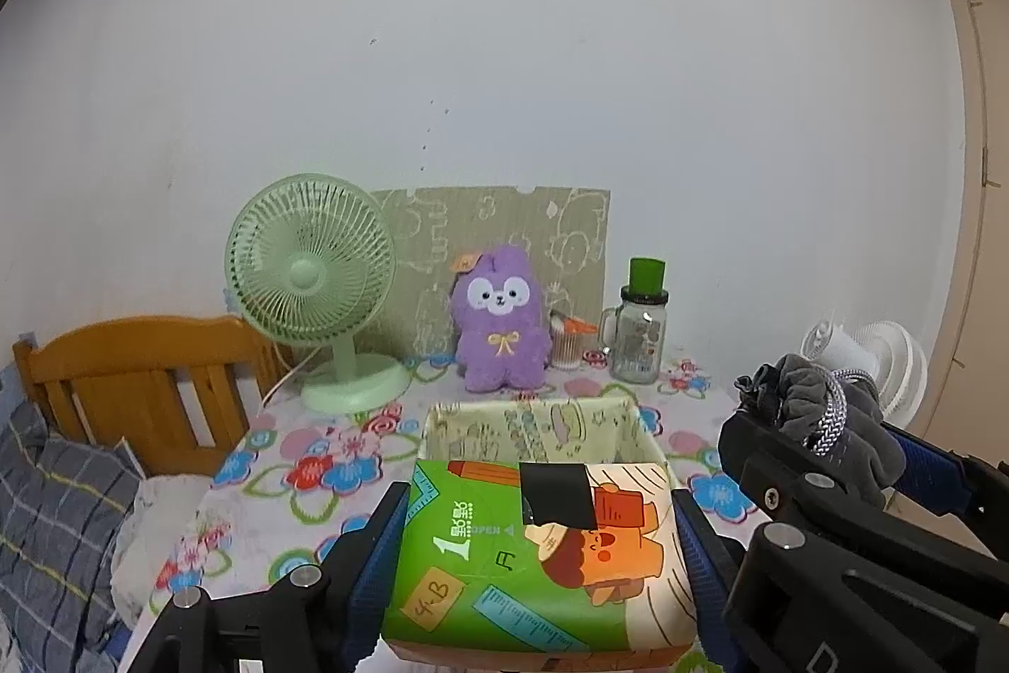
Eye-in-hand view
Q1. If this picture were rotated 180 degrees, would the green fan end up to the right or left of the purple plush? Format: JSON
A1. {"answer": "right"}

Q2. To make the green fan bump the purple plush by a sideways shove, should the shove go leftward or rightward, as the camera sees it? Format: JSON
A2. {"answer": "rightward"}

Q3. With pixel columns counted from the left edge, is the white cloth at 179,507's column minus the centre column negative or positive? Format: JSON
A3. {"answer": "negative"}

